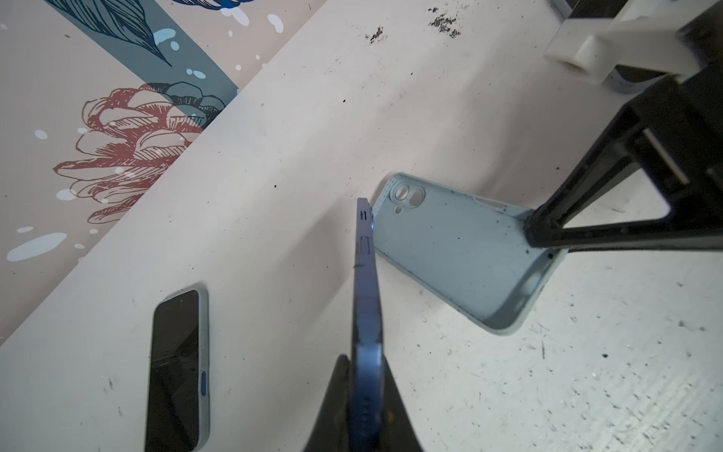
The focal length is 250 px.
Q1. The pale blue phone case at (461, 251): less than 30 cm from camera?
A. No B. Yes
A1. B.

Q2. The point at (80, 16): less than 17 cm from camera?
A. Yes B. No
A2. B.

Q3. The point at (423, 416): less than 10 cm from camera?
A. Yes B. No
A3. B.

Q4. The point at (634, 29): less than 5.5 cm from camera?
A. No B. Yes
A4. A.

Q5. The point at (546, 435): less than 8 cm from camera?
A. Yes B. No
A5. B.

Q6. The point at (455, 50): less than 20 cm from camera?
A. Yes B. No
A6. B.

